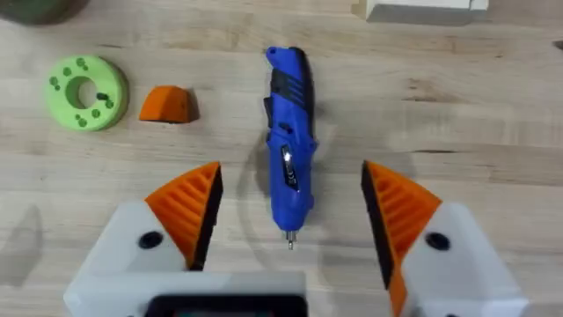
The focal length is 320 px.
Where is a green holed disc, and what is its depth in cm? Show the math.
Position in the image: (79, 69)
Endpoints: (46, 93), (127, 93)
Apparent size = 127 - 46 = 81 px
Physical size ≈ 9.0 cm
Depth = focal length × physical size / apparent size = 320 × 9.0 / 81 = 35.6 cm
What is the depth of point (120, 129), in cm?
39.0
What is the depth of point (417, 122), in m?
0.381
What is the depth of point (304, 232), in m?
0.392
